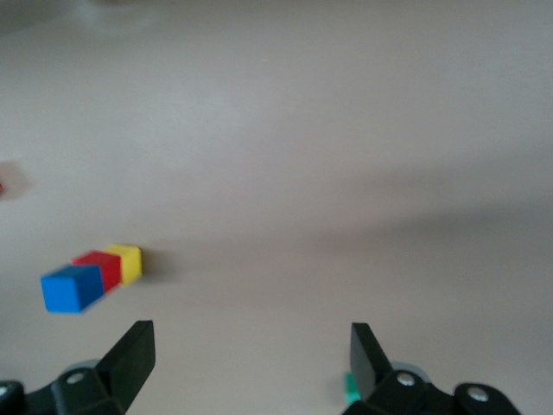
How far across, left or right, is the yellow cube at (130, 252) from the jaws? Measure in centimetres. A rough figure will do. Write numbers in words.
twenty-two centimetres left
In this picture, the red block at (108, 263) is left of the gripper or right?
left
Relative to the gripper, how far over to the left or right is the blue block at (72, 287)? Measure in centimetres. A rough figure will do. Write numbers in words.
twenty-five centimetres left
